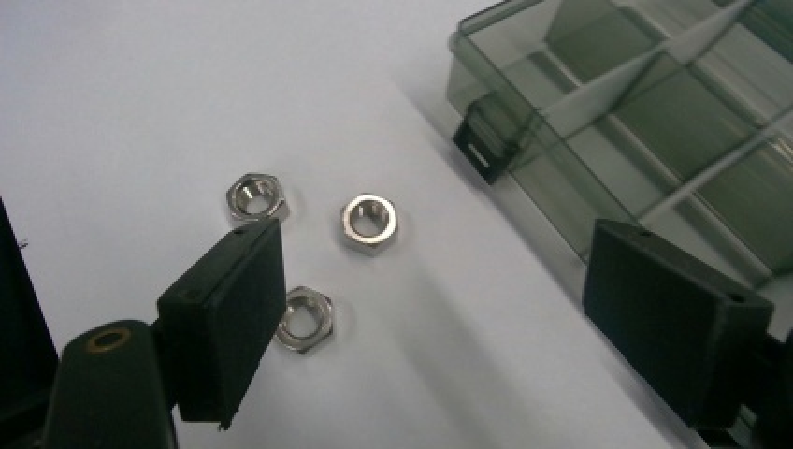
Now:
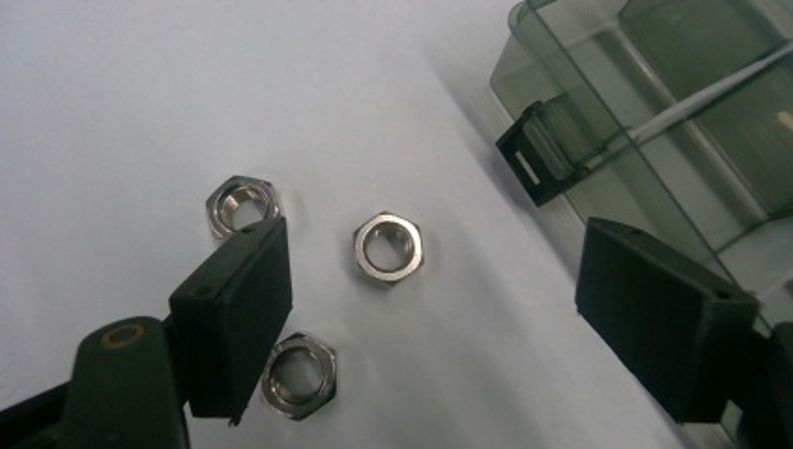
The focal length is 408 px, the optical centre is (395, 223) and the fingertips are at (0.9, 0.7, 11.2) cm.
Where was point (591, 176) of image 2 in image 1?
[524, 153]
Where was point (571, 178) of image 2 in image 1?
[506, 154]
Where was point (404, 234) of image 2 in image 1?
[381, 208]
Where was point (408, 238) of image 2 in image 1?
[384, 210]
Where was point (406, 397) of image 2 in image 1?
[392, 339]
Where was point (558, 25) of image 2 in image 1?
[495, 49]
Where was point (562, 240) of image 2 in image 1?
[514, 212]
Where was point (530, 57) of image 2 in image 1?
[468, 71]
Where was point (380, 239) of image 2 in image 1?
[362, 212]
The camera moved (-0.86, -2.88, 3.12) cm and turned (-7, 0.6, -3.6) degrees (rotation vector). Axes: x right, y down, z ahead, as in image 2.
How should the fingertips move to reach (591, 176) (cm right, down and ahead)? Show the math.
Same point in image 1: (524, 153)
Lens distortion: small
With the camera's turn undone = (524, 153) rotated by (7, -0.6, 3.6) degrees = (529, 109)
Parallax in y = 109 − 176 = -67 px
Pixels from centre = 109 − 223 = -114 px
Depth = (focal length × move down − pixels from centre × move ahead) ÷ parallax = (408 × (-2.88) − (-114) × 3.12) ÷ (-67) = (-1175.04 − (-355.68)) ÷ (-67) = -819.36 ÷ (-67) = 12.2 cm
Right of the camera = (x − centre x) × depth ÷ focal length = (591 − 395) × 12.2 ÷ 408 = 5.9 cm
Down from the camera = (y − centre y) × depth ÷ focal length = (176 − 223) × 12.2 ÷ 408 = -1.4 cm
From the fingertips = (right, down, depth) − fingertips = (5.9, -1.4, 12.2) − (0.9, 0.7, 11.2) = (5.0, -2.1, 1.0) cm
Between the fingers? no
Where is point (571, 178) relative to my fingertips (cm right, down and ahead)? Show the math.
Same point in image 1: (506, 154)
Lens distortion: small
With the camera's turn undone = (506, 154) rotated by (7, -0.6, 3.6) degrees = (510, 109)
Parallax in y = 109 − 178 = -69 px
Pixels from centre = 109 − 223 = -114 px
Depth = (focal length × move down − pixels from centre × move ahead) ÷ parallax = (408 × (-2.88) − (-114) × 3.12) ÷ (-69) = (-1175.04 − (-355.68)) ÷ (-69) = -819.36 ÷ (-69) = 11.9 cm
Right of the camera = (x − centre x) × depth ÷ focal length = (571 − 395) × 11.9 ÷ 408 = 5.1 cm
Down from the camera = (y − centre y) × depth ÷ focal length = (178 − 223) × 11.9 ÷ 408 = -1.3 cm
From the fingertips = (right, down, depth) − fingertips = (5.1, -1.3, 11.9) − (0.9, 0.7, 11.2) = (4.2, -2.0, 0.7) cm
Between the fingers? maybe
